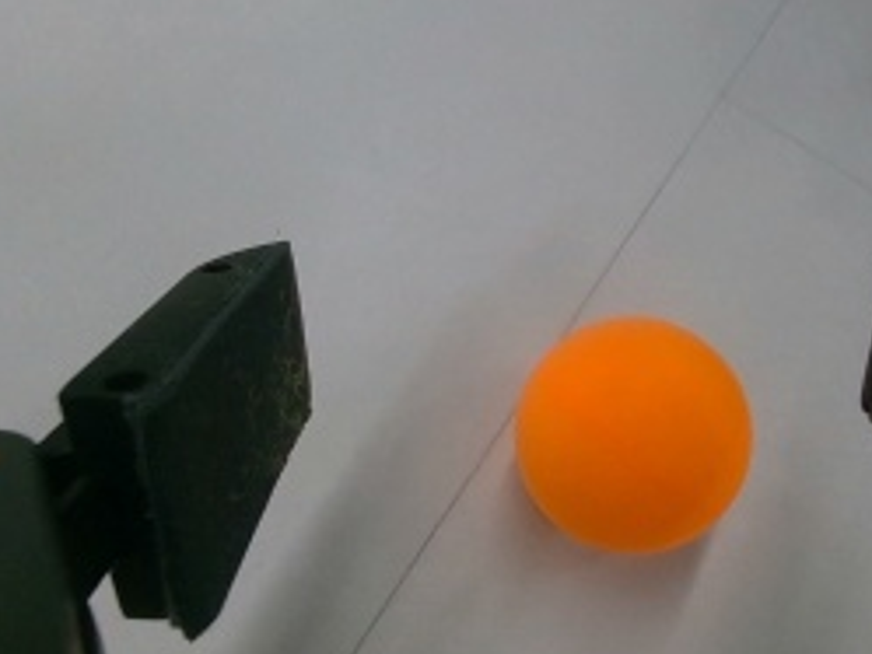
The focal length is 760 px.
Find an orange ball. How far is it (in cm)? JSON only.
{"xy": [635, 414], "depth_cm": 11.4}
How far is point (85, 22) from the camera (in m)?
0.166
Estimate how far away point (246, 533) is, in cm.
8.9
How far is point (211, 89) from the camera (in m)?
0.166
